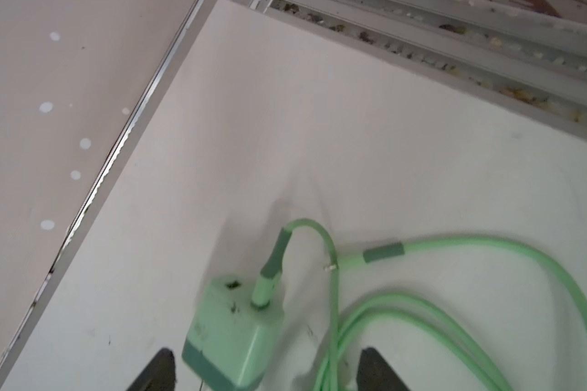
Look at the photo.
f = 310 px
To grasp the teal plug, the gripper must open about 0.04 m.
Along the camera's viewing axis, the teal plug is 0.15 m out.
